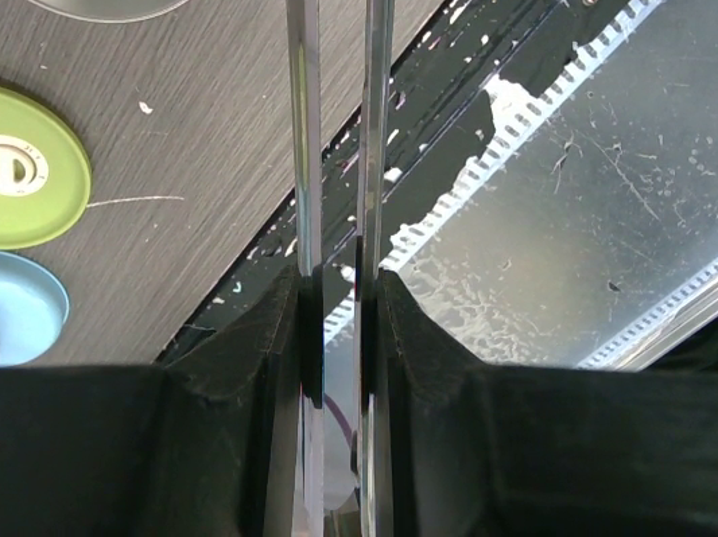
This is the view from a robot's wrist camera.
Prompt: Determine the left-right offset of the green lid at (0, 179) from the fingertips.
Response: Left by 20.3cm.

